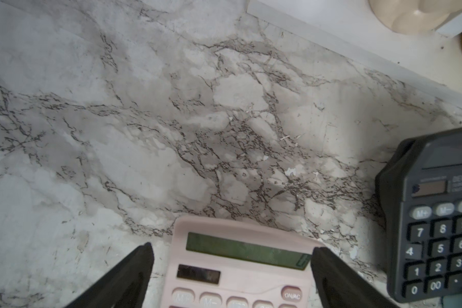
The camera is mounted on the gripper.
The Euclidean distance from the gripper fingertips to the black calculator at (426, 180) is 16.6 centimeters.
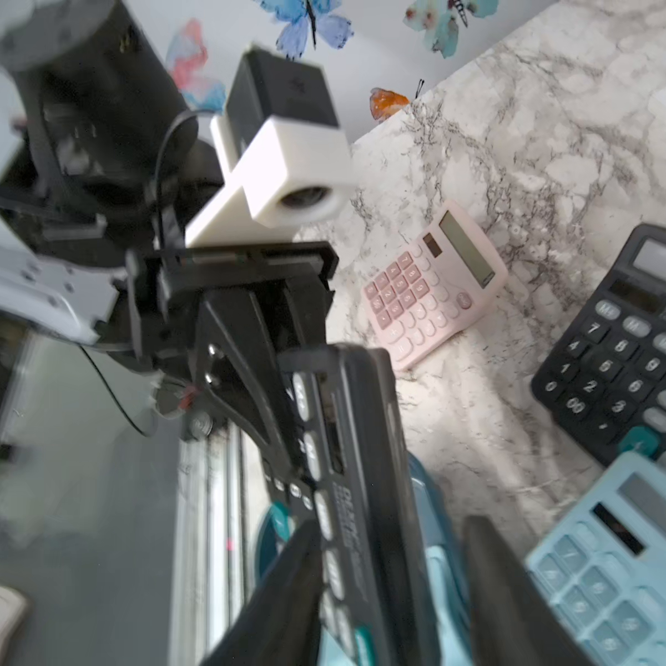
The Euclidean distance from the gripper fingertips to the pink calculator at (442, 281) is 30.6 centimeters.
